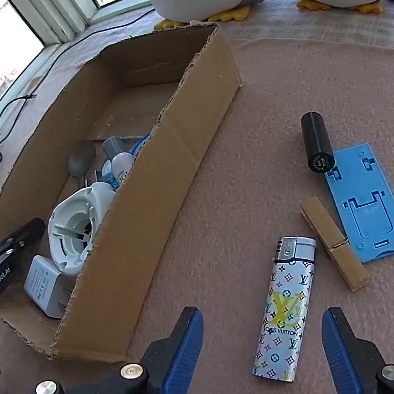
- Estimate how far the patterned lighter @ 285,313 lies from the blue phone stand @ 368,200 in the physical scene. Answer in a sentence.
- I'd say 3.3 in.
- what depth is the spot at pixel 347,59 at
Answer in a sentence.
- I'd estimate 9.1 in.
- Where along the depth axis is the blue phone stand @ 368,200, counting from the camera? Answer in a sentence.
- The camera is 6.3 in from the blue phone stand @ 368,200.
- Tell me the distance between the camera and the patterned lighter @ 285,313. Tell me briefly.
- Depth: 5.7 in.
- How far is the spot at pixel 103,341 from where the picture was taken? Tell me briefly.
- 6.2 in or so.
